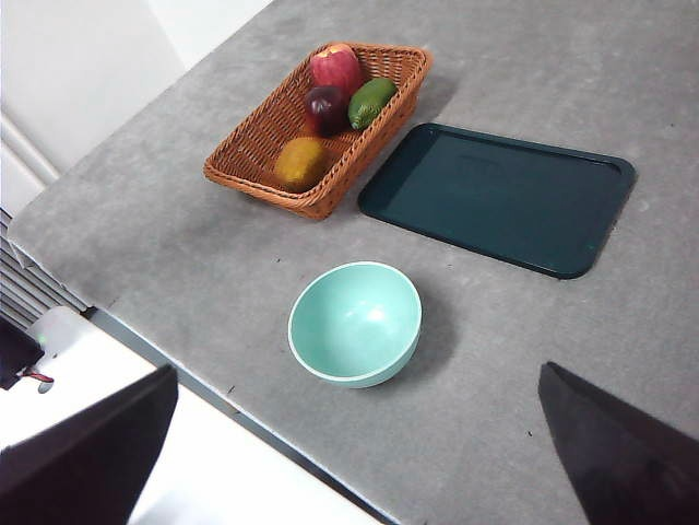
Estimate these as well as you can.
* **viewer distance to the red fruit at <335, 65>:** 0.65 meters
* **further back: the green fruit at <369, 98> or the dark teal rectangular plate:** the green fruit
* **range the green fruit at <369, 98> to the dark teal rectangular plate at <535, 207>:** 0.24 meters
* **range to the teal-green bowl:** 0.48 meters
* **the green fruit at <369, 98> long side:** 0.07 meters
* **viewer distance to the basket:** 0.65 meters
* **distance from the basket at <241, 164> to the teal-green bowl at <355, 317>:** 0.29 meters
